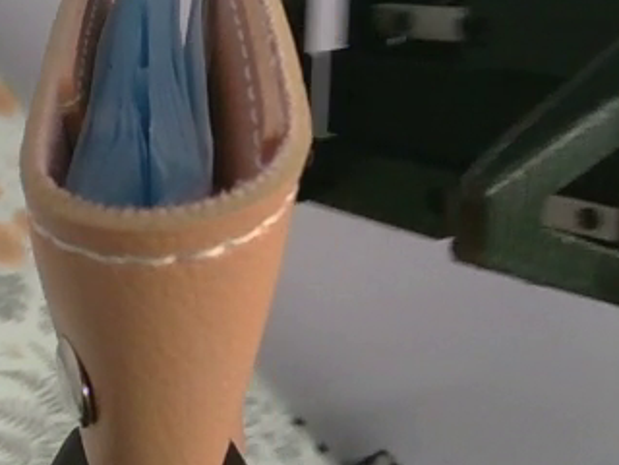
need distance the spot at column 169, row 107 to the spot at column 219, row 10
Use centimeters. 1.3
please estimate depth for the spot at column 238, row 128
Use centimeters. 6.4
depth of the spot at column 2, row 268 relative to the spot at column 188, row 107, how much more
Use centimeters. 49.8
